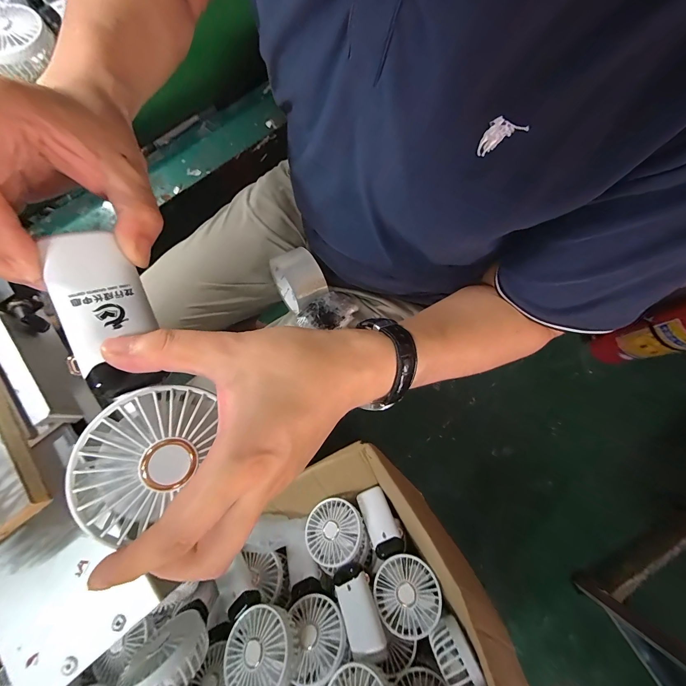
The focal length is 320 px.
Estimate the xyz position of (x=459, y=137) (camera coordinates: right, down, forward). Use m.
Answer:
(0.067, -0.119, 0.183)

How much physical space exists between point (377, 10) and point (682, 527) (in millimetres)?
1294

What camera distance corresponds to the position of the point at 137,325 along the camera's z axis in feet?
0.613

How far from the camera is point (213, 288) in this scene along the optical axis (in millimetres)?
448

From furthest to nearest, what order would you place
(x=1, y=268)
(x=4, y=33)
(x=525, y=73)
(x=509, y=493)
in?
(x=509, y=493), (x=4, y=33), (x=1, y=268), (x=525, y=73)

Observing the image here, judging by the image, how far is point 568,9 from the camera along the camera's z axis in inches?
4.75

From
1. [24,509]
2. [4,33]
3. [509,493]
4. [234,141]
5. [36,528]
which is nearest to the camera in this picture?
[24,509]

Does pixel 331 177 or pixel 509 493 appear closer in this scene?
pixel 331 177

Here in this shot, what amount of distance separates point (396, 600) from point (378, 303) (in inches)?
16.07

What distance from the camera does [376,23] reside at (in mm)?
164

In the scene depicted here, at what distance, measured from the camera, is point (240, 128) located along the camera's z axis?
585 mm

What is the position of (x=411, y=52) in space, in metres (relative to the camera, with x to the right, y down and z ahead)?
(0.036, -0.150, 0.164)

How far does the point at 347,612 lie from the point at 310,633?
5.3 cm

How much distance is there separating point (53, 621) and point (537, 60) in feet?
1.407

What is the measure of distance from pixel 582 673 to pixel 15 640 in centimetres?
113.5

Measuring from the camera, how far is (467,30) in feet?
0.469

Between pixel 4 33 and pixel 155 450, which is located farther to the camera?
pixel 4 33

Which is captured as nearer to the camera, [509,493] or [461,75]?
[461,75]

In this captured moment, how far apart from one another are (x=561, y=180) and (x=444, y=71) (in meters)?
0.081

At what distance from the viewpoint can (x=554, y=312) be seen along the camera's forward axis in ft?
0.824

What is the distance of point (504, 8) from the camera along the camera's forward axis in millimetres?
130

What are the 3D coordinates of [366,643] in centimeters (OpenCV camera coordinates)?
(2.9, 36.9, 38.9)

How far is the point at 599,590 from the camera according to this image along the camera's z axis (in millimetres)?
819
